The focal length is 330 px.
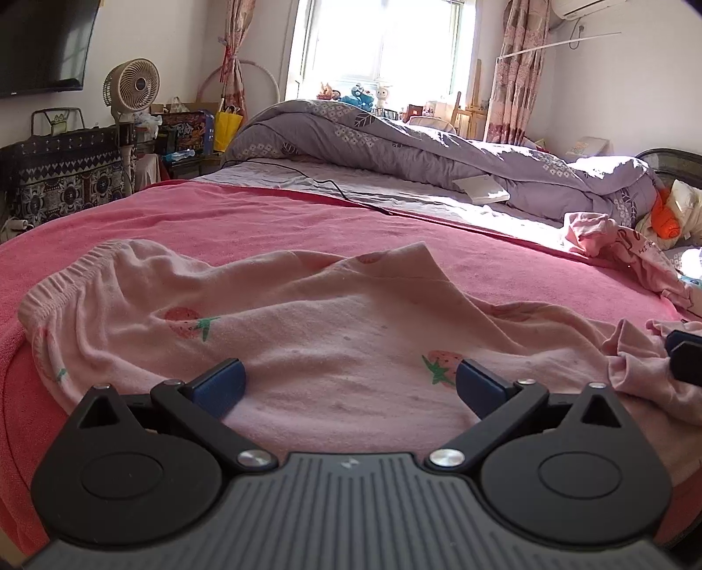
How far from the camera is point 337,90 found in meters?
2.73

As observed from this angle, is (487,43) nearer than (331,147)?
No

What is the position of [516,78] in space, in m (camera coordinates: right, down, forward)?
(1.209, -1.525, 1.837)

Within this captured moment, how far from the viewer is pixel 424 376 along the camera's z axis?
158mm

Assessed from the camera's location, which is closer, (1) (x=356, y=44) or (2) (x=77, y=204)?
(2) (x=77, y=204)

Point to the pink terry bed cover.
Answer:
(307, 228)

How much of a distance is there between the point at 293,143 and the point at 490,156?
26.93 inches

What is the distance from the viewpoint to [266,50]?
201.0 centimetres

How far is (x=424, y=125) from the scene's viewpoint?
1703 mm

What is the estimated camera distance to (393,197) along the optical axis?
71.3 centimetres

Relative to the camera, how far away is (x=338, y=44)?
8.396ft

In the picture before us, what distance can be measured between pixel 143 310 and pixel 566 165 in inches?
51.80

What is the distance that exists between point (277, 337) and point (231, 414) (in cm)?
5.4

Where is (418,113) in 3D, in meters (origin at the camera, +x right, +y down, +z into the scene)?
(0.516, -1.354, 2.291)

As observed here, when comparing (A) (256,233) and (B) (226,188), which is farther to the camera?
(B) (226,188)

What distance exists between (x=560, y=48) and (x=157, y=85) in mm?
2891

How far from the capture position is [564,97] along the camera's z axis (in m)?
1.86

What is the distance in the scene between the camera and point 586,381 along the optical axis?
159 mm

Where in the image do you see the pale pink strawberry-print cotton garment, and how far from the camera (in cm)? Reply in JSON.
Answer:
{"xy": [307, 325], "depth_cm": 17.9}
